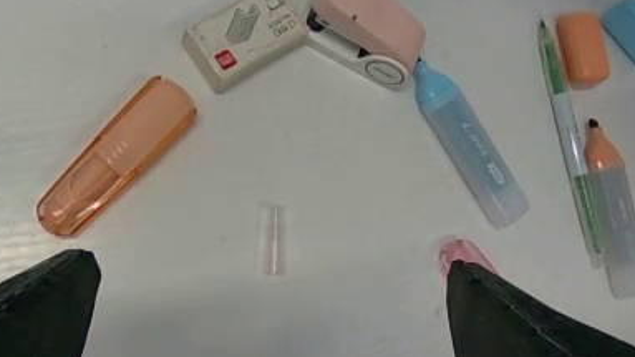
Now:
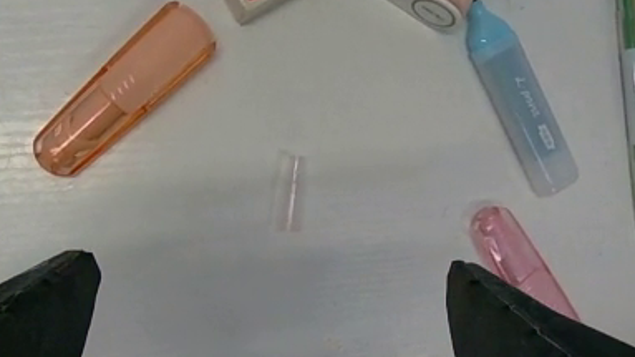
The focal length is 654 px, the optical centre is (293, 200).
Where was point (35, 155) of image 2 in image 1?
[39, 219]
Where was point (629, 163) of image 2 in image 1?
[572, 193]
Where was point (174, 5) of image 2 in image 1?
[158, 79]
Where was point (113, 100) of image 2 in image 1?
[109, 164]
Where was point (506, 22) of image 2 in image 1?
[448, 78]
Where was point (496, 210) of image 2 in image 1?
[460, 242]
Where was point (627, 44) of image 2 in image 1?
[555, 90]
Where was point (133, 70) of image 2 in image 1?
[125, 137]
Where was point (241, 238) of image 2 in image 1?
[231, 284]
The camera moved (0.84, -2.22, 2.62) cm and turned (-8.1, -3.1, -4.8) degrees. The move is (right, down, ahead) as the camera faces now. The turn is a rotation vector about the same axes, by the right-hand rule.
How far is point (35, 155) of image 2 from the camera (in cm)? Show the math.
Same point in image 1: (39, 219)
Lens distortion: small
Corrected for the turn = (39, 219) rotated by (8.1, 3.1, 4.8) degrees = (80, 107)
Disparity in y = 107 - 155 = -48 px
Pixels from centre = 107 - 200 = -93 px
Depth = (focal length · move down - pixels from centre · move ahead) / disparity = (654 · (-2.22) - (-93) · 2.62) / (-48) = (-1451.88 - (-243.66)) / (-48) = -1208.22 / (-48) = 25.2 cm
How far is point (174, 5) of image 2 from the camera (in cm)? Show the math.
Same point in image 1: (158, 79)
Lens distortion: small
Corrected for the turn = (158, 79) rotated by (8.1, 3.1, 4.8) degrees = (205, -28)
Disparity in y = -28 - 5 = -33 px
Pixels from centre = -28 - 200 = -228 px
Depth = (focal length · move down - pixels from centre · move ahead) / disparity = (654 · (-2.22) - (-228) · 2.62) / (-33) = (-1451.88 - (-597.36)) / (-33) = -854.52 / (-33) = 25.9 cm
